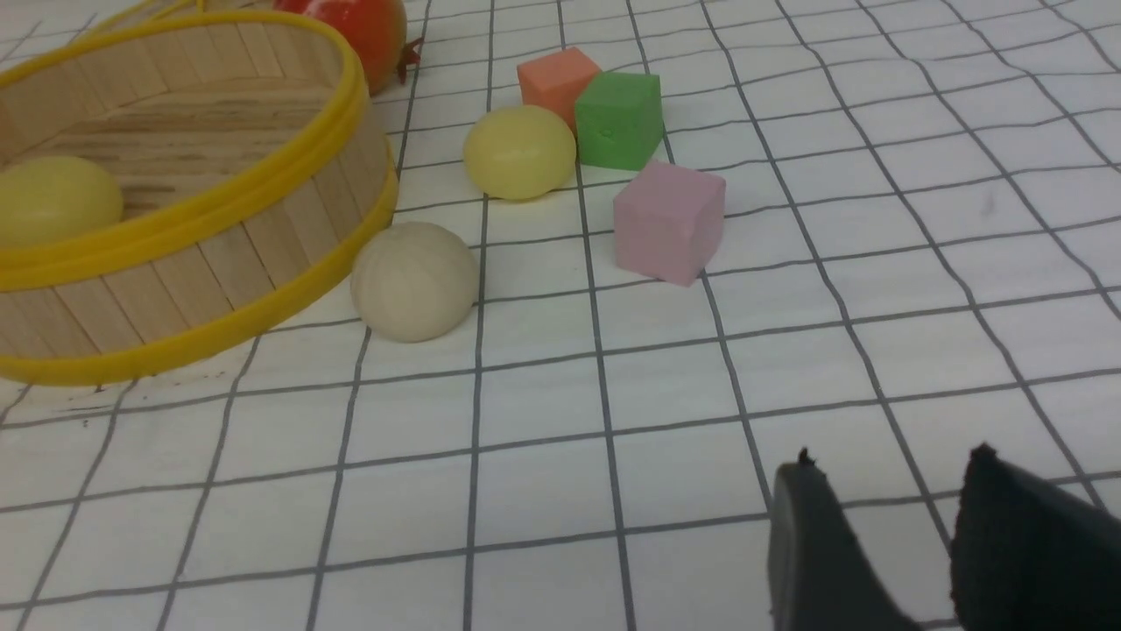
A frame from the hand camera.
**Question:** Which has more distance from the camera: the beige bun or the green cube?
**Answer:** Farther: the green cube

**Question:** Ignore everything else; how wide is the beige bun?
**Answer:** 5.0 centimeters, roughly.

